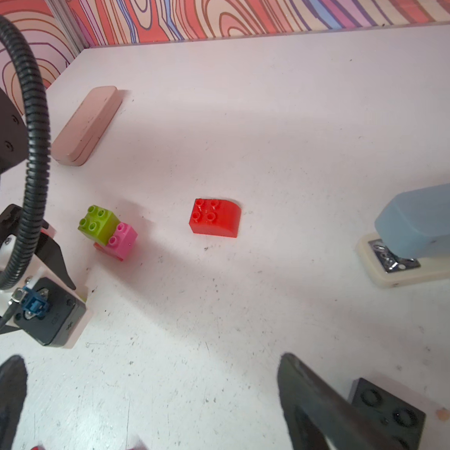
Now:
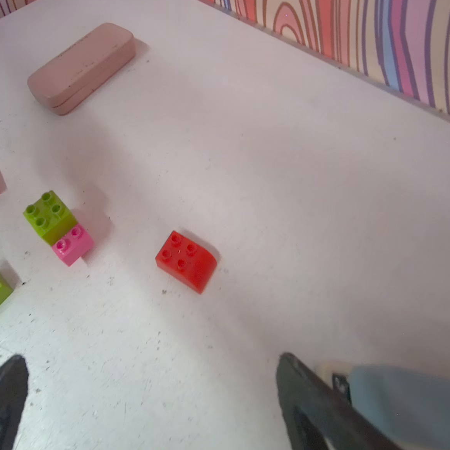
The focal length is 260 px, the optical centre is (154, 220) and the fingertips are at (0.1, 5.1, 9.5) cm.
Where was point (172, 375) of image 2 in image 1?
[236, 305]
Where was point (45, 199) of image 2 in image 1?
[90, 211]
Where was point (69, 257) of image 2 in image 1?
[122, 248]
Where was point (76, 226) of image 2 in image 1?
[120, 223]
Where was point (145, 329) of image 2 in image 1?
[201, 281]
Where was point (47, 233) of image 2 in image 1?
[100, 234]
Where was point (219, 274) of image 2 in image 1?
[245, 217]
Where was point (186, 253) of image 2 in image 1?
[212, 208]
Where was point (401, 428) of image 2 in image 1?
[429, 227]
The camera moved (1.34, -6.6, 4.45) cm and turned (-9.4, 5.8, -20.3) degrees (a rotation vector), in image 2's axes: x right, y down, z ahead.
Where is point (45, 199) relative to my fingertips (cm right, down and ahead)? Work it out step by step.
In image 1: (90, 211)
Lens distortion: small
Corrected for the turn = (90, 211) rotated by (9.4, -5.8, 20.3) degrees = (75, 140)
Parallax in y = 140 - 199 = -59 px
Pixels from centre = 140 - 220 = -80 px
Depth = (focal length * move down - pixels from centre * move ahead) / parallax = (260 * (-6.6) - (-80) * 4.45) / (-59) = (-1716 - (-356)) / (-59) = -1360 / (-59) = 23.1 cm
Right of the camera: about -9.7 cm
Down from the camera: about -1.7 cm
Offset = (right, down, depth) - fingertips = (-9.7, -1.7, 23.1) - (0.1, 5.1, 9.5) = (-9.8, -6.8, 13.6) cm
If I closed now, would that point be between the fingertips? no
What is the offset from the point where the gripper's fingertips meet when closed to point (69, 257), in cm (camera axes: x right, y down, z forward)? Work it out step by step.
In image 1: (122, 248)
Lens distortion: small
Corrected for the turn = (122, 248) rotated by (9.4, -5.8, 20.3) degrees = (95, 188)
Parallax in y = 188 - 257 = -69 px
Pixels from centre = 188 - 220 = -32 px
Depth = (focal length * move down - pixels from centre * move ahead) / parallax = (260 * (-6.6) - (-32) * 4.45) / (-69) = (-1716 - (-142.4)) / (-69) = -1573.6 / (-69) = 22.8 cm
Right of the camera: about -7.4 cm
Down from the camera: about 3.0 cm
Offset = (right, down, depth) - fingertips = (-7.4, 3.0, 22.8) - (0.1, 5.1, 9.5) = (-7.5, -2.1, 13.3) cm
If I closed now, would that point be between the fingertips? no
